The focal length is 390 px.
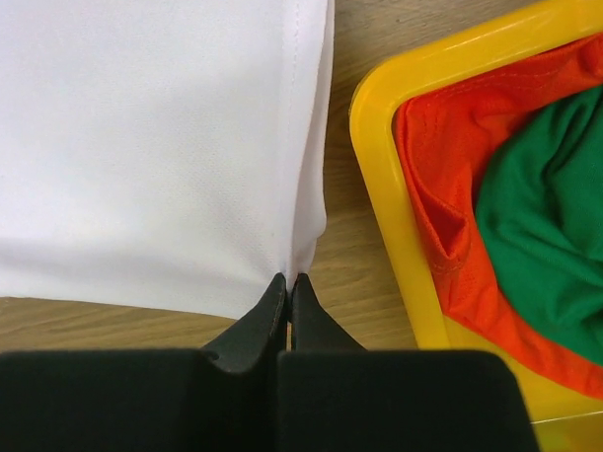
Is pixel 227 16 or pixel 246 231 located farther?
pixel 246 231

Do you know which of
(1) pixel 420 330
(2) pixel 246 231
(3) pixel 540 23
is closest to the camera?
(3) pixel 540 23

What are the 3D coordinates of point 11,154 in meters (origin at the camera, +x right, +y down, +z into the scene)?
(-0.138, -0.034, 0.185)

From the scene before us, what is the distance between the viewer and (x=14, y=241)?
0.20 metres

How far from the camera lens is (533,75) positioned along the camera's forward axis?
128 millimetres

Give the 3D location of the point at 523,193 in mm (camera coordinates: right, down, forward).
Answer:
(94, -14, 161)

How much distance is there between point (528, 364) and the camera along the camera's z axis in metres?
0.20

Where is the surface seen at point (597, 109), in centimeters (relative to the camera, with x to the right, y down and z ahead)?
(10.7, -4.2, 13.7)

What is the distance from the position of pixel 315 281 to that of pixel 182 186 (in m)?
0.08

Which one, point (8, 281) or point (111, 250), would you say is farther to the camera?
point (8, 281)

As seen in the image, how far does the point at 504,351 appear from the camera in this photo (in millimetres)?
208

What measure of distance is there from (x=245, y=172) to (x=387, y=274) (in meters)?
0.09

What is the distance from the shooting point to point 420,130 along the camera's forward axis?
0.13 m

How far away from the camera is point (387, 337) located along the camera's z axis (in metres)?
0.22

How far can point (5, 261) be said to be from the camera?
212 millimetres

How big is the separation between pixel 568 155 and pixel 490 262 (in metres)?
0.06

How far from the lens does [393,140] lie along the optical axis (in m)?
0.11

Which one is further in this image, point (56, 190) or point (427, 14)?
point (56, 190)

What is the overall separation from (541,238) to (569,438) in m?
0.15

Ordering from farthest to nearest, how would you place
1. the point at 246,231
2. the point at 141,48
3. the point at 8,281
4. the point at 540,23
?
the point at 8,281 → the point at 246,231 → the point at 141,48 → the point at 540,23

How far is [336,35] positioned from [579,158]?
10.7 centimetres

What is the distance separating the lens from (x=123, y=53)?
0.16 meters

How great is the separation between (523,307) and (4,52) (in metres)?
0.27
